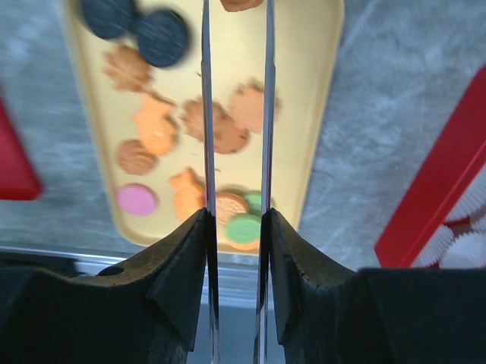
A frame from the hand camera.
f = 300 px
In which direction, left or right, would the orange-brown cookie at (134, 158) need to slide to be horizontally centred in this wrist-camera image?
right

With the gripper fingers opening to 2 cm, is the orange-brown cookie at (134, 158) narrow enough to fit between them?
no

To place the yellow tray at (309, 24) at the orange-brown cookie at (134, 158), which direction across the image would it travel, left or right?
left

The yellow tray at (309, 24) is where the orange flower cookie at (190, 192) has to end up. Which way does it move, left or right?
right

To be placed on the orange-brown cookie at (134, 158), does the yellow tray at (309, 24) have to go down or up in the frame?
down

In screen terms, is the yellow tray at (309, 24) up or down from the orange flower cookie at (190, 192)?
up

